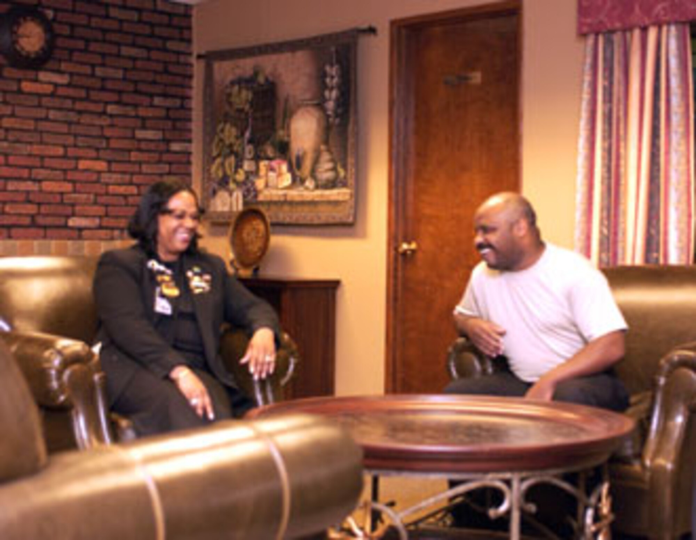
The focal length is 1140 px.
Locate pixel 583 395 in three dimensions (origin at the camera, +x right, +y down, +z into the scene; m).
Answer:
(0.72, 0.38, 3.49)

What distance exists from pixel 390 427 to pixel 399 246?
315 cm

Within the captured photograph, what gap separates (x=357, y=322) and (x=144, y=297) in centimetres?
251

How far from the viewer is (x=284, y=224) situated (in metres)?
6.51

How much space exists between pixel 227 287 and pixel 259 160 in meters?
2.69

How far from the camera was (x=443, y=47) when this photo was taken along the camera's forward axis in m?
5.80

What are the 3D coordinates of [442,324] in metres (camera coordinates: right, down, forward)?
(0.48, 0.28, 5.85)

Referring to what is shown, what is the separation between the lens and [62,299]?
13.0 ft

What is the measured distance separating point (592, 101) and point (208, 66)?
9.09ft

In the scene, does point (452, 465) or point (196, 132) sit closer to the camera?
point (452, 465)

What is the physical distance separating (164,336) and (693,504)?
182 cm

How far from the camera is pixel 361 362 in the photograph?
6141 mm

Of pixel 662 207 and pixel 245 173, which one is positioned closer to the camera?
pixel 662 207

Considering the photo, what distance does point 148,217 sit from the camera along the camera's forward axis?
3.85 metres

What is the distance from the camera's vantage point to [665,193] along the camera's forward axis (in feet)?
15.7

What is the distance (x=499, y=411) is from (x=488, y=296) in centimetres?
89

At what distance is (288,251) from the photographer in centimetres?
653

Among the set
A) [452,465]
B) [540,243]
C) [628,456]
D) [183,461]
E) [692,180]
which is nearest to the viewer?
[183,461]

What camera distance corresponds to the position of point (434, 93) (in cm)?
586

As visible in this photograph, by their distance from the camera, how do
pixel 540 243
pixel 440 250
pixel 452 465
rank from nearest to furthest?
pixel 452 465, pixel 540 243, pixel 440 250

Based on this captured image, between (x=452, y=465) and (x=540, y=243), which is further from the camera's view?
(x=540, y=243)

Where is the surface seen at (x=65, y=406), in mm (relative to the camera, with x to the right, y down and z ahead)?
(-782, 378, 3168)

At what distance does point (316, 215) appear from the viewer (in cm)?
629
